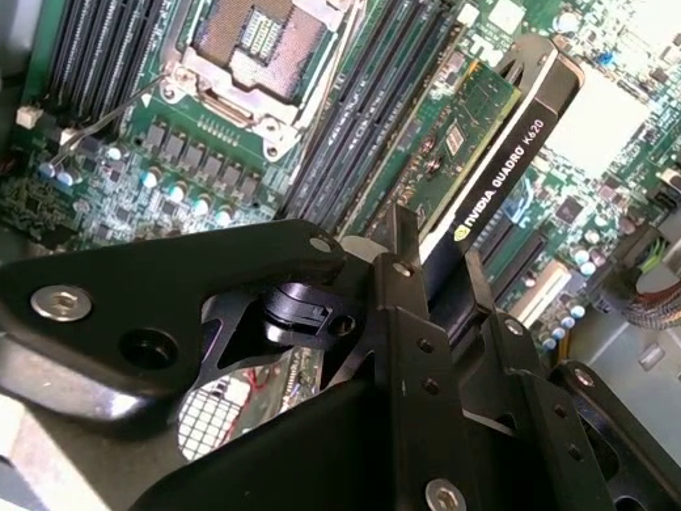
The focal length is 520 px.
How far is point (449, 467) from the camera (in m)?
0.07
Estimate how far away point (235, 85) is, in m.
0.25
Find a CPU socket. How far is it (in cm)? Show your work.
Position in the image: (274, 25)
Edge pixels: (202, 9), (335, 71)
Span in pixels = sqrt((335 - 202)^2 + (71 - 9)^2) = 147 px
Actual span ≈ 6.6 cm
Distance = focal length * actual span / span in pixels = 520 * 6.6 / 147 = 23.3 cm
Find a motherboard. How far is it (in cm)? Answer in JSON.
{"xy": [207, 93], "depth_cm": 25.4}
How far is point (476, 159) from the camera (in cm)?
13.3
